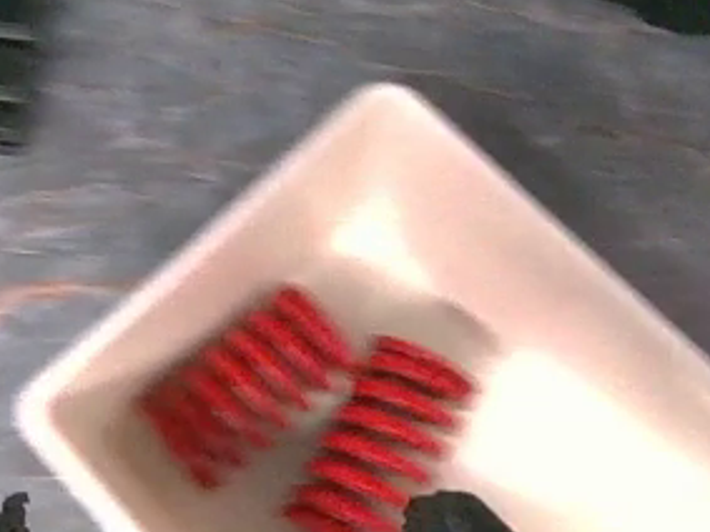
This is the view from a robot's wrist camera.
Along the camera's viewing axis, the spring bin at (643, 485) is 26.9 centimeters out.
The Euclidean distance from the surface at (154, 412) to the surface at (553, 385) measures 10.3 centimeters.
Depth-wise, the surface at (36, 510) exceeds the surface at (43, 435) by 6.4 centimeters.
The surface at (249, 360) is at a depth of 24.5 centimeters.
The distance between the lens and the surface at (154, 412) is 24.1 centimeters.
